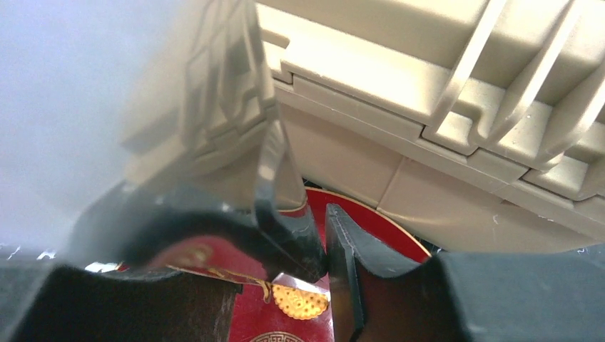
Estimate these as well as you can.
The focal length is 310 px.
Q: Which is the closer of the two, the spot at pixel [304, 131] or the spot at pixel [586, 202]?
A: The spot at pixel [586, 202].
Q: I want the one farther from the camera, the spot at pixel [202, 306] or the spot at pixel [415, 234].
A: The spot at pixel [415, 234].
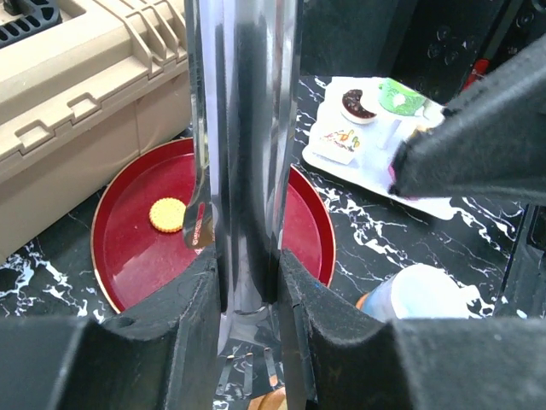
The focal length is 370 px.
Q: Which is the closer of the two, the spot at pixel [173, 266] or the spot at pixel [348, 213]?
A: The spot at pixel [173, 266].
Q: I want the one farther from the camera, the spot at pixel [348, 277] or the spot at pixel [77, 249].
A: The spot at pixel [348, 277].
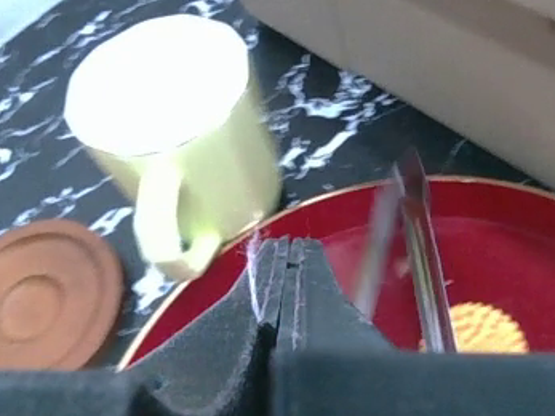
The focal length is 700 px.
Q: Which is the closer of the two, the spot at pixel [155, 164] or the spot at pixel [74, 204]?
A: The spot at pixel [155, 164].
Q: I want the one farther from the camera, the spot at pixel [259, 194] or the spot at pixel [183, 268].
A: The spot at pixel [259, 194].
